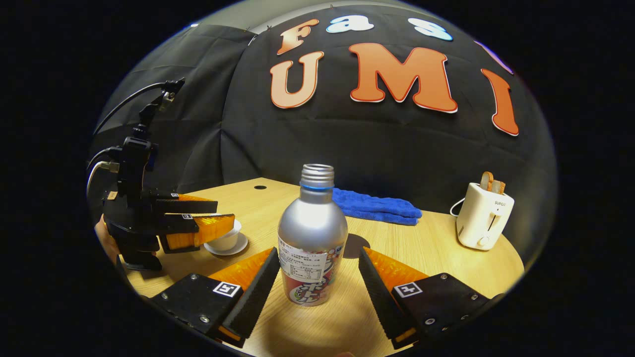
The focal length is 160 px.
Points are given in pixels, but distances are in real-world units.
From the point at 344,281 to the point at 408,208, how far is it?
324 millimetres

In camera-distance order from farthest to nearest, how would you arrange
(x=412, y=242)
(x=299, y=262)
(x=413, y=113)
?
(x=413, y=113) → (x=412, y=242) → (x=299, y=262)

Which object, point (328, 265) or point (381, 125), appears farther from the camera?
point (381, 125)

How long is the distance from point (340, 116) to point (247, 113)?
46.0 cm

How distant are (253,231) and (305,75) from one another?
0.62 m

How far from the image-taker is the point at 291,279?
12.3 centimetres

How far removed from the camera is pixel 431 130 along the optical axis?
35.8 cm

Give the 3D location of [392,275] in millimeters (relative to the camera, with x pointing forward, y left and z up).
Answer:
(90, -54, -78)

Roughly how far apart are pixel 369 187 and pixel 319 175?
1.478 feet

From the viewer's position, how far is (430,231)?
33.2 cm

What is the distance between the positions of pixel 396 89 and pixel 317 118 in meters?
0.29

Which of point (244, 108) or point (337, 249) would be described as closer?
point (337, 249)

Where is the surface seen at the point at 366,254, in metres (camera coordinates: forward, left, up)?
(0.131, -0.044, -0.076)

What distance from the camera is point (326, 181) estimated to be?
110 millimetres

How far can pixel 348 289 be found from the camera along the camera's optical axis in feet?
0.58

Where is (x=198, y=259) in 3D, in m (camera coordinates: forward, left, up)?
(0.188, 0.213, -0.154)

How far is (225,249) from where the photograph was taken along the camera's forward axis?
220 mm

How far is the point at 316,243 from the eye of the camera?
104mm

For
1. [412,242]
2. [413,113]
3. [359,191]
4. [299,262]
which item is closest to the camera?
[299,262]

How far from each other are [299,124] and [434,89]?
0.49m

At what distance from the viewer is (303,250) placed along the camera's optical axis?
0.11 m

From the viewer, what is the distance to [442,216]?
0.41 metres
